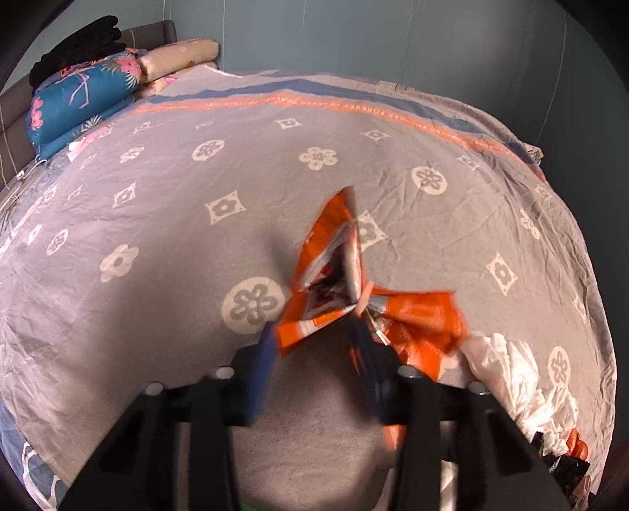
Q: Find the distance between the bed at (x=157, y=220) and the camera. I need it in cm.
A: 20.7 cm.
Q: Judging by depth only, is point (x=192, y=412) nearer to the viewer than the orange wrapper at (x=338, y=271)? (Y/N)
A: Y.
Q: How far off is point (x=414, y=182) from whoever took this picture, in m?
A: 0.242 m.
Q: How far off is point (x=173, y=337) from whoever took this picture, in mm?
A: 143 mm.
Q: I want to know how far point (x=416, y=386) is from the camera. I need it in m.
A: 0.069 m.
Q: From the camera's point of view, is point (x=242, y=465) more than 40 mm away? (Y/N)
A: Y.
